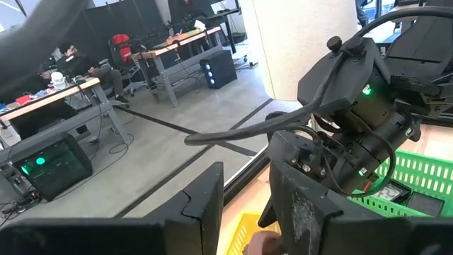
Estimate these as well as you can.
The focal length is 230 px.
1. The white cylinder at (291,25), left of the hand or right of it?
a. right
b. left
a.
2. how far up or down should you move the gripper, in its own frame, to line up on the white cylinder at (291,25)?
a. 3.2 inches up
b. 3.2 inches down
a.
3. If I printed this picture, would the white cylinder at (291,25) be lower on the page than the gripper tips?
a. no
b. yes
a.
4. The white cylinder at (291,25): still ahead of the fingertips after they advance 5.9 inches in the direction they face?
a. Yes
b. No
a.
